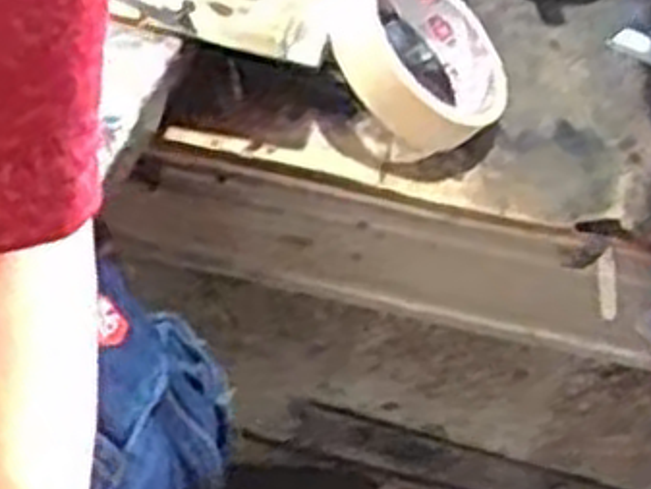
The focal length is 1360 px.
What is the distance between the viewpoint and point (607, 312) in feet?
2.131

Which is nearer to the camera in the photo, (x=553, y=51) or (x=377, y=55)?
(x=377, y=55)

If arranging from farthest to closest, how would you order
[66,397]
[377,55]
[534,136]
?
[534,136] > [377,55] > [66,397]

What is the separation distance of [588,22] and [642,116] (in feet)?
0.258

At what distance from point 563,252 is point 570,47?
0.477 feet

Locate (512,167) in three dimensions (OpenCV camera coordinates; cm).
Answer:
(8.8, -3.6, 64.4)

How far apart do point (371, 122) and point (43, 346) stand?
35.5cm

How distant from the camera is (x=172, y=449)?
1.510ft

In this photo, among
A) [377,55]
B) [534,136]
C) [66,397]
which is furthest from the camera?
[534,136]

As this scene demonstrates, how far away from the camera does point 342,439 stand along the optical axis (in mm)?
1485

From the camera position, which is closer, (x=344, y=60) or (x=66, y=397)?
(x=66, y=397)

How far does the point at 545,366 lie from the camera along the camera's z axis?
1.432 metres

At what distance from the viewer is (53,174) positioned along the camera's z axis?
10.86 inches

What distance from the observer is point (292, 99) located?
2.125ft

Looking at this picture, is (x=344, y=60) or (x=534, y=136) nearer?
(x=344, y=60)

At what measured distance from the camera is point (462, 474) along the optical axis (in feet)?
4.880

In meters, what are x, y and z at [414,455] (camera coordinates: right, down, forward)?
(0.095, 0.226, 1.481)

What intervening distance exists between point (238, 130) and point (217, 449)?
0.205 m

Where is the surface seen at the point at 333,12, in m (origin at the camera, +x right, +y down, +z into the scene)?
(0.003, -0.107, 0.628)

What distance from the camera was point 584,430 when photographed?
1446 millimetres

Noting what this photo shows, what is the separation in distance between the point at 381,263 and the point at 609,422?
82.5cm

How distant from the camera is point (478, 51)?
669 mm

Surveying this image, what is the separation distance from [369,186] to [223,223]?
0.090 metres
